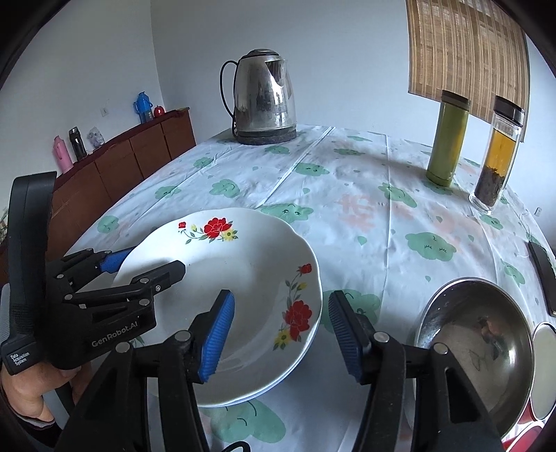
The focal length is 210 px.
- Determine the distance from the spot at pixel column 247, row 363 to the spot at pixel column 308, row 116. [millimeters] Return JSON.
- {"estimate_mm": 1790}
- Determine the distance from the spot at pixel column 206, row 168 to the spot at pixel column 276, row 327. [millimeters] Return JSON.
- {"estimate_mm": 362}
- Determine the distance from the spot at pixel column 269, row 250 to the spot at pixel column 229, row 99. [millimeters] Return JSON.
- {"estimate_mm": 2066}
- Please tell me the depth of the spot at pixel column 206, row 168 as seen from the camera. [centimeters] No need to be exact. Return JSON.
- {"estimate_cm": 40}
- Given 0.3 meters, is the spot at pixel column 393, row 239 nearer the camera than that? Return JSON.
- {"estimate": true}
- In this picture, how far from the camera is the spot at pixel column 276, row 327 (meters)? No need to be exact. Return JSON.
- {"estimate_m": 0.14}
